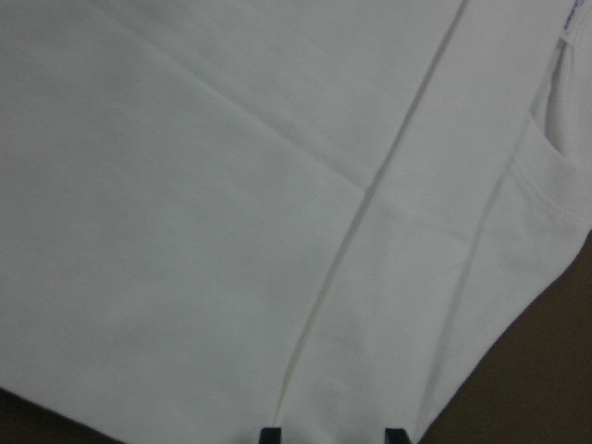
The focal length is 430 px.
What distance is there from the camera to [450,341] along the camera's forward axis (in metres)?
0.19

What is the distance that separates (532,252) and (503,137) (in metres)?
0.06

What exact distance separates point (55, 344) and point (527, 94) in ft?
0.77

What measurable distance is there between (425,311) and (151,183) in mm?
128

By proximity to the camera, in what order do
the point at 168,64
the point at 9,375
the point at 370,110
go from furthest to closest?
the point at 370,110 > the point at 168,64 > the point at 9,375

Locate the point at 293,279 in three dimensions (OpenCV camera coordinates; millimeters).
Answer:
(-1, 24, 174)

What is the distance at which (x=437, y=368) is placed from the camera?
19.1 centimetres

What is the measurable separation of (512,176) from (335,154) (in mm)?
93

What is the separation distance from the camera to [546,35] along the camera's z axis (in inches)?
8.61

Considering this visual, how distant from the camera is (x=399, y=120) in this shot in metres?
0.19

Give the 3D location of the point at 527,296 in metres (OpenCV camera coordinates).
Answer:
(0.112, 0.037, 0.207)

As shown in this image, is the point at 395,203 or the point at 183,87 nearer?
the point at 183,87

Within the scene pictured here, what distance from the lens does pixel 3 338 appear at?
143 mm

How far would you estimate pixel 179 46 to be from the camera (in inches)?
6.52

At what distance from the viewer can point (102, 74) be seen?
0.514 feet

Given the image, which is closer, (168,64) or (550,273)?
(168,64)

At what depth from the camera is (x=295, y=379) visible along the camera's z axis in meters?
0.17

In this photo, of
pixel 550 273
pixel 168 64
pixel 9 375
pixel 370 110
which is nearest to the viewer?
pixel 9 375

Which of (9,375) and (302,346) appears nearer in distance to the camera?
(9,375)

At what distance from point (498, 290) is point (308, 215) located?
100 millimetres

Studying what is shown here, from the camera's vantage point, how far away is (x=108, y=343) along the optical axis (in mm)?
152

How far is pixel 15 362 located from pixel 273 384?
0.298 ft

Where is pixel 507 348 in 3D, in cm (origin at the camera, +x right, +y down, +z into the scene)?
(10.0, 6.1, 20.3)
